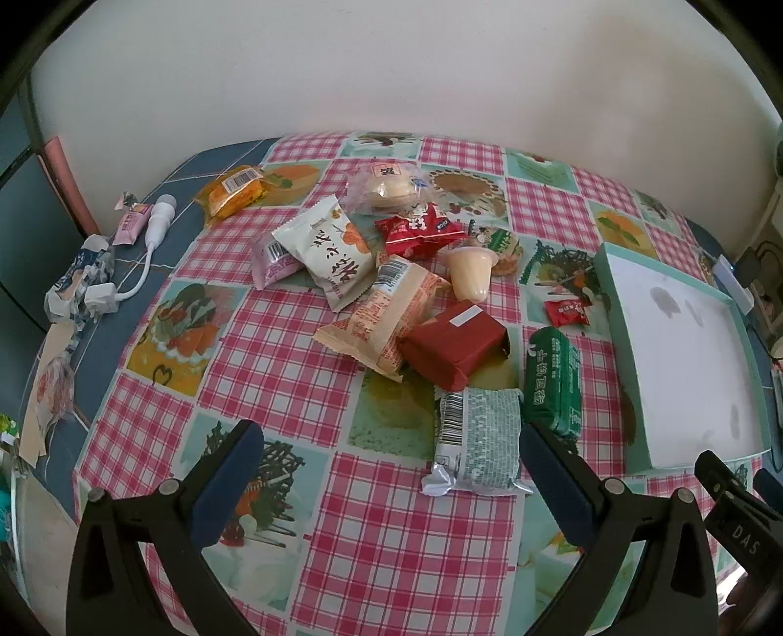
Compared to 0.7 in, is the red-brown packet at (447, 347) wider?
Yep

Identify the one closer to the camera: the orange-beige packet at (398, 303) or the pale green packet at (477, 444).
Comparing the orange-beige packet at (398, 303) with the pale green packet at (477, 444), the nearer to the camera is the pale green packet.

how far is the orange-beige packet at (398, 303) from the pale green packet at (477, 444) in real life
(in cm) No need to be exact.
Going straight from the pale green packet at (477, 444) to the orange-beige packet at (398, 303) covers 10 cm.

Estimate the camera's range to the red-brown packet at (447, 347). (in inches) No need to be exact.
The red-brown packet at (447, 347) has a depth from the camera of 7 in.

